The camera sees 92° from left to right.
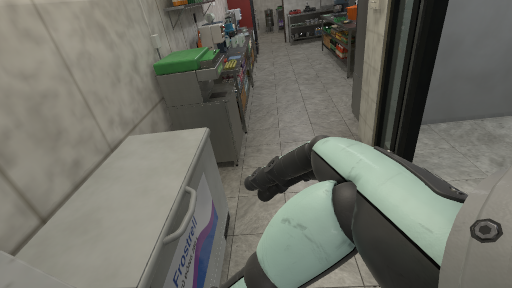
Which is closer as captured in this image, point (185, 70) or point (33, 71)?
point (33, 71)

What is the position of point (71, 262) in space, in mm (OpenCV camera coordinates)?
(-637, 409, 858)

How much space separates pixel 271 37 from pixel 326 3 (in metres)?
2.504

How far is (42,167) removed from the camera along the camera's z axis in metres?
1.119

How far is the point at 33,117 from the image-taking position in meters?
1.101

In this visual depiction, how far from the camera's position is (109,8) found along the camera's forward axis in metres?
1.703

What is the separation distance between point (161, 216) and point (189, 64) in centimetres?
150.0

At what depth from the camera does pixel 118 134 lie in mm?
1662

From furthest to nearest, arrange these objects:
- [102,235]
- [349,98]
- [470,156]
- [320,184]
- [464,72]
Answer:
1. [349,98]
2. [464,72]
3. [470,156]
4. [102,235]
5. [320,184]

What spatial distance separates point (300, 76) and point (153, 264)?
15.360 feet

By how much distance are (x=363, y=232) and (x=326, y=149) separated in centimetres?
4.2

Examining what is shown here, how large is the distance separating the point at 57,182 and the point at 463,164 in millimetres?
2752

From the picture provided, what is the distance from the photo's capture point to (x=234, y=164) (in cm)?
271.4

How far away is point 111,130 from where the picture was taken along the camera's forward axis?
159.8cm

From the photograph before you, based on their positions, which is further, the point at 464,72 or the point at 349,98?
the point at 349,98

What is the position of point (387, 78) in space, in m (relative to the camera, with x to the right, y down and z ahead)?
(1.083, -0.539, 2.046)

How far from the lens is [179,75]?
2.170m

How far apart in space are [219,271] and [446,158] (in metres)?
2.035

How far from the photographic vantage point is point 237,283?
91 millimetres

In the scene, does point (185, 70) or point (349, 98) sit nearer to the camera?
point (185, 70)

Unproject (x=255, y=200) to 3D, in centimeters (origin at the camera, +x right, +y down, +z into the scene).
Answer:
(-0.4, 50.0, 219.9)

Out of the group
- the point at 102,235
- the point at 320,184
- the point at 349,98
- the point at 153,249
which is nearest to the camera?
the point at 320,184

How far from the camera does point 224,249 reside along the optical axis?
1758 mm
